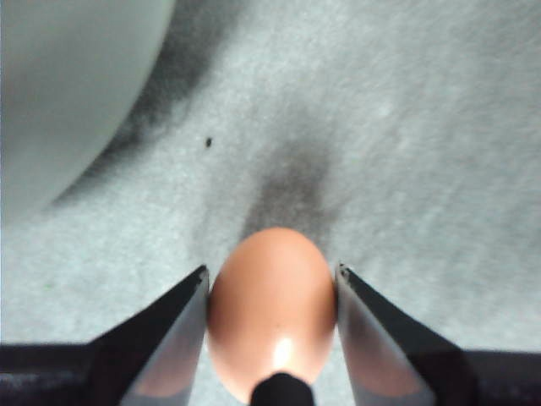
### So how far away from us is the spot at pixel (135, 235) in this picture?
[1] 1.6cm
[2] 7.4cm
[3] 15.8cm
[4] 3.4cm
3

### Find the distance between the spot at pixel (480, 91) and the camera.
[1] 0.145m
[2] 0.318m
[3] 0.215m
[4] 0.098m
1

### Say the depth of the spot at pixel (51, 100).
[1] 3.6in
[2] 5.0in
2

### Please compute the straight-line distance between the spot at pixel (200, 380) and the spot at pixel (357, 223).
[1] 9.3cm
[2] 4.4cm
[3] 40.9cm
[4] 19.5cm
1

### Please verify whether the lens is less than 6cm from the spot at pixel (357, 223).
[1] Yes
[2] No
2

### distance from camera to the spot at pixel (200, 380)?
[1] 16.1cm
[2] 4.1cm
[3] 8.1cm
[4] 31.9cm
1

